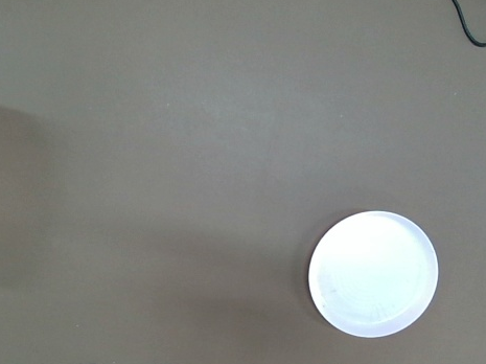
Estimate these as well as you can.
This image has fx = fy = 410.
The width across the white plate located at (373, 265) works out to 7 inches.
